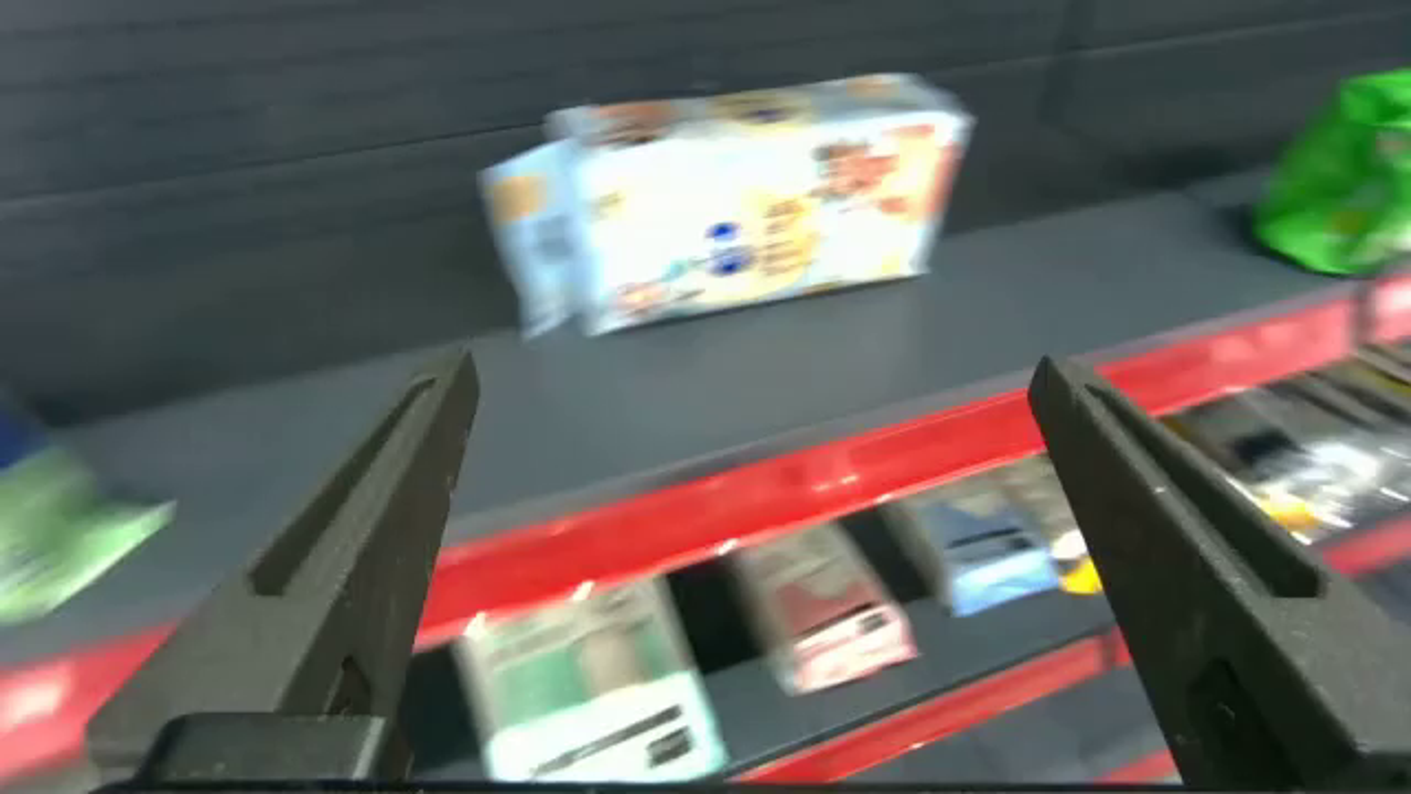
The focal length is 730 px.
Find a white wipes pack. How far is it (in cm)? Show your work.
Position in the image: (739, 199)
Edges: (716, 96), (755, 304)
Size in the image = √((755 − 716)² + (304 − 96)²) = 212 px
True size ≈ 11.5 cm
Depth = focal length × true size ÷ size in the image = 730 × 11.5 ÷ 212 = 39.6 cm
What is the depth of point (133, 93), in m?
0.439
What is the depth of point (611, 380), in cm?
38.6
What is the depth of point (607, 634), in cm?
62.6
